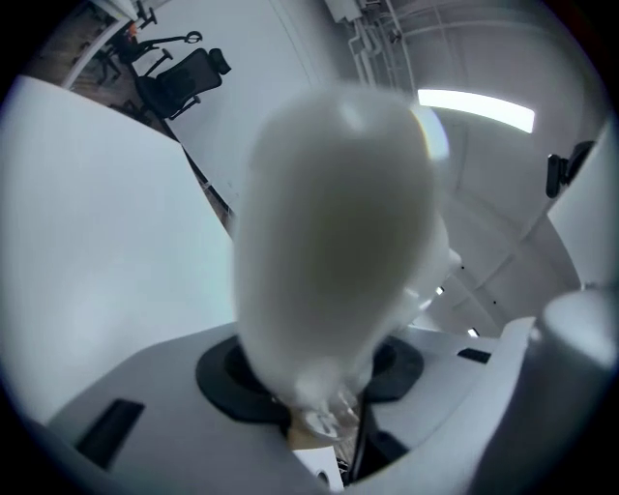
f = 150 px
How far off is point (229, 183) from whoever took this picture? 207.6 centimeters.
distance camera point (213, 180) 193.8 centimeters.
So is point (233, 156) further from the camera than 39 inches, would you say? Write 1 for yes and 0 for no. 1
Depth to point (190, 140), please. 142.5 centimeters.
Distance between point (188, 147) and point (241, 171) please 89.3 centimeters.
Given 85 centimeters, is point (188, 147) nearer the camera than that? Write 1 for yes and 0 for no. 0
